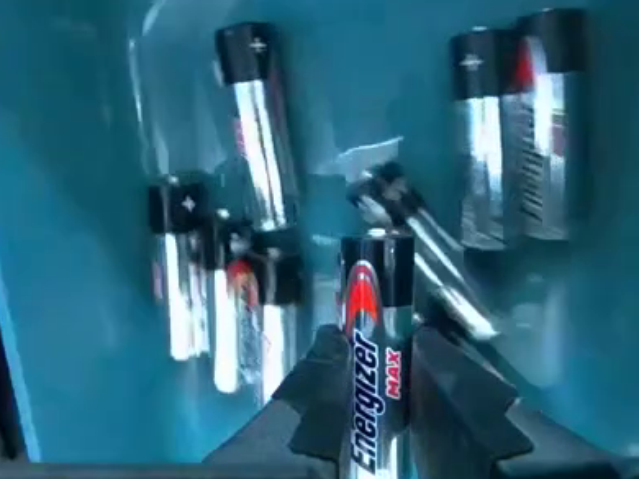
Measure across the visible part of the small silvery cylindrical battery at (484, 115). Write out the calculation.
Real size ≈ 4.9 cm
Edges: (480, 28), (491, 249)
Size in pixels = √((491 - 480)² + (249 - 28)²) = 221 px
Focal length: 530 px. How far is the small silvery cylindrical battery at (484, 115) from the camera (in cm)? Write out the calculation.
Distance from the camera = focal length × real size / size in pixels = 530 × 4.9 / 221 = 11.8 cm
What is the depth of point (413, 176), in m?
0.133
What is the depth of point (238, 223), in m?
0.139
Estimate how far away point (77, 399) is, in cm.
12.6
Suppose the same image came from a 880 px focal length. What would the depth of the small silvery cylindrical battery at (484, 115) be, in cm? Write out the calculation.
Distance from the camera = focal length × real size / size in pixels = 880 × 4.9 / 221 = 19.5 cm
